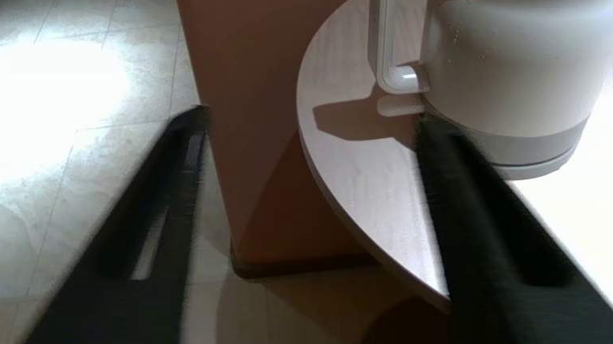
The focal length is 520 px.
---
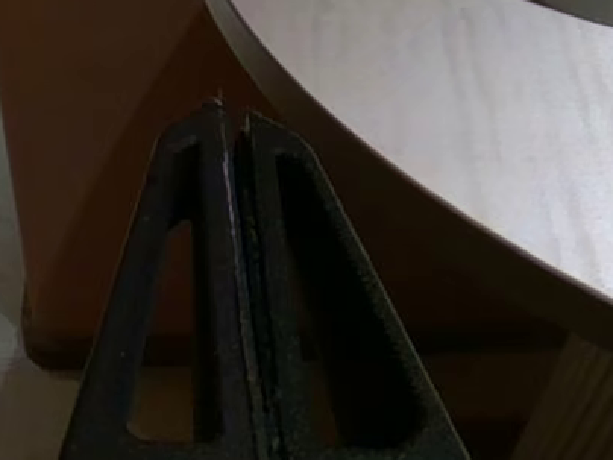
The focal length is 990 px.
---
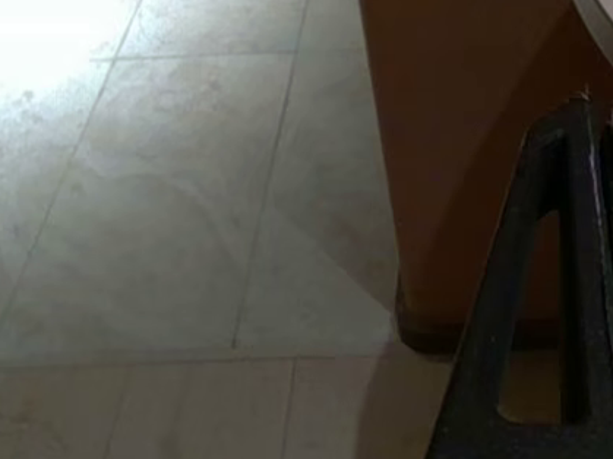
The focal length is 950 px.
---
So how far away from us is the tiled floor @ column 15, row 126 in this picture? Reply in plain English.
Roughly 1509mm.
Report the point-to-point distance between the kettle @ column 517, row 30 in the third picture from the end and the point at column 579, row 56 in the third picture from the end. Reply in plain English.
45mm or so.
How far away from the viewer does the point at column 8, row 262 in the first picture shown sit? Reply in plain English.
I'd estimate 1245mm.
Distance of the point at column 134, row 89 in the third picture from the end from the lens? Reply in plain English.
Roughly 1673mm from the viewpoint.
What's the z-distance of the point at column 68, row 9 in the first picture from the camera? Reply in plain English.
2040mm from the camera.
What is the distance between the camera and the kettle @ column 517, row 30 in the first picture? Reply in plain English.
Estimated at 349mm.
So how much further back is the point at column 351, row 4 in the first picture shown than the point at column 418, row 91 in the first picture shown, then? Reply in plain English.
Something like 204mm.
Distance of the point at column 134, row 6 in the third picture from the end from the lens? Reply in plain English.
2020mm, roughly.
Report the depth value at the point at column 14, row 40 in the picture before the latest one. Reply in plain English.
It's 778mm away.
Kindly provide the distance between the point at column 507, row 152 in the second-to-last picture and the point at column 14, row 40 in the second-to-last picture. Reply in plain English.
Best guess: 570mm.
